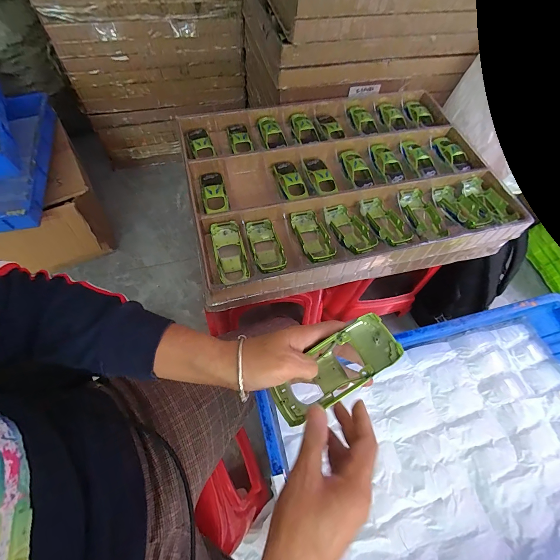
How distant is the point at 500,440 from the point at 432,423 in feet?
0.335

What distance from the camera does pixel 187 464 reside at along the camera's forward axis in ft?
1.266

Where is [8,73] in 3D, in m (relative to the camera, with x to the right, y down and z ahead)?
(-1.034, -0.789, 1.089)

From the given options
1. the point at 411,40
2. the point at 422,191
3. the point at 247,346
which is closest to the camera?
the point at 247,346

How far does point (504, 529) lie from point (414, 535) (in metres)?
0.125

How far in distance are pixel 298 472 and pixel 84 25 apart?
4.335 ft

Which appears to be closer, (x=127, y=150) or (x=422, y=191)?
(x=422, y=191)

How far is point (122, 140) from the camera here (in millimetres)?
1199

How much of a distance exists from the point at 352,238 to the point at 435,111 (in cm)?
49.8

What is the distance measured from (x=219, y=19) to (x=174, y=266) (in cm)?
89.7

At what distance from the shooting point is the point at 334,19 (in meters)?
0.696

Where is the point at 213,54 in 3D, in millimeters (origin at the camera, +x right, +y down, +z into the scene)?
(-250, -852, 1079)

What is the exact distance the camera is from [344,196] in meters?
0.580

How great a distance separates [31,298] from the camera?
10.20 inches

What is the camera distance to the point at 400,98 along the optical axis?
2.489 feet

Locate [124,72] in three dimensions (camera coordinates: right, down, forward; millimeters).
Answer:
(-567, -757, 1043)

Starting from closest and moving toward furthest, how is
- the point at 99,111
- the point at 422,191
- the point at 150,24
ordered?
1. the point at 422,191
2. the point at 150,24
3. the point at 99,111

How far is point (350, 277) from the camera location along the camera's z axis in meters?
0.570

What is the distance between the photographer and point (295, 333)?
0.930 ft

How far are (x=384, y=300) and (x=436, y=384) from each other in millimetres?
496

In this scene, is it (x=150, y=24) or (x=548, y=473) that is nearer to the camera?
(x=548, y=473)

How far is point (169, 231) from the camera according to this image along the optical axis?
3.938 ft
